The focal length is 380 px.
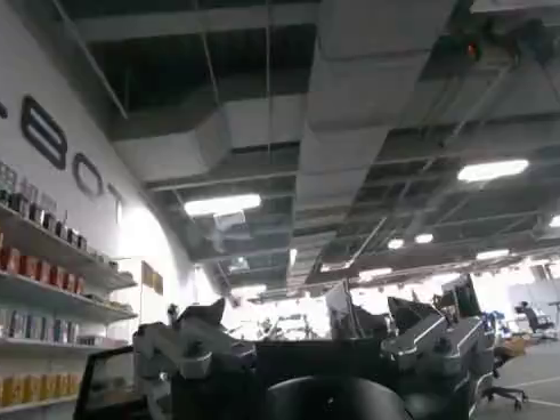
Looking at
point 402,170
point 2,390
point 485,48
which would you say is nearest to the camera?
point 2,390

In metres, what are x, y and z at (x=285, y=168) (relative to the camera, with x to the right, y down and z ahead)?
(0.009, -0.061, 0.559)

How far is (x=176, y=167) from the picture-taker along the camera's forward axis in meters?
0.498

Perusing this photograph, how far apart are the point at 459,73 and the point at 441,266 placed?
1.511ft

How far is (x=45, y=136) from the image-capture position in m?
0.287

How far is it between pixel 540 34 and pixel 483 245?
1.743 ft

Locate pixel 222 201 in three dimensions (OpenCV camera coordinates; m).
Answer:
(-0.086, -0.013, 0.577)

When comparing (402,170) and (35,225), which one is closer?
(35,225)

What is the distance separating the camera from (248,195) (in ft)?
1.867

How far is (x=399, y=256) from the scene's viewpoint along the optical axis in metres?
0.777

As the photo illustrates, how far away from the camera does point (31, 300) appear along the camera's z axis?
0.215 metres

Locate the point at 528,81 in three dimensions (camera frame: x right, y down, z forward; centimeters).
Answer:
(30.5, -15.7, 45.3)

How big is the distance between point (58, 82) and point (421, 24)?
297mm

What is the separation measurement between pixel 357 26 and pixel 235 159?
314 mm

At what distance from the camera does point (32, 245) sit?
0.214 m

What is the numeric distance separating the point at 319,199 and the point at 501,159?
0.295 metres

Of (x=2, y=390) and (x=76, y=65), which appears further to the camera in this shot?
(x=76, y=65)

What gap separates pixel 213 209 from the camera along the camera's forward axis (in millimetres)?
598

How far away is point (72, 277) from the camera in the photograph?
0.795 feet

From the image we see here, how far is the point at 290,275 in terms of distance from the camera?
2.548ft

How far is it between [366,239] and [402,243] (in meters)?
0.073

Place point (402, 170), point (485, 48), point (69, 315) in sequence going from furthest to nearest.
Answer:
point (402, 170) > point (485, 48) > point (69, 315)
